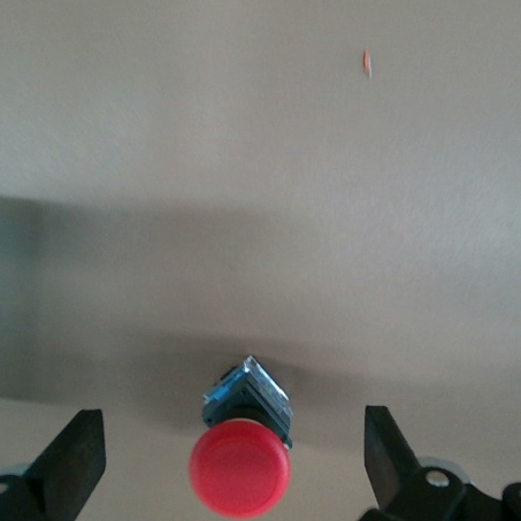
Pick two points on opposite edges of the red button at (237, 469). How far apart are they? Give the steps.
True span ≈ 3.8 cm
Edge pixels: (190, 469), (290, 469)
Span in pixels = 290 - 190 = 100 px
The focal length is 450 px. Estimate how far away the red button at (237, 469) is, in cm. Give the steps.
Distance = focal length · true span / span in pixels = 450 · 3.8 / 100 = 17.1 cm
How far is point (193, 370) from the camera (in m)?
0.247
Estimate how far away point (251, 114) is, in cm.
23.3
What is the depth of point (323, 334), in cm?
24.3
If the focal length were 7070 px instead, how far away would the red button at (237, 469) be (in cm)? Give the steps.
Distance = focal length · true span / span in pixels = 7070 · 3.8 / 100 = 268.7 cm
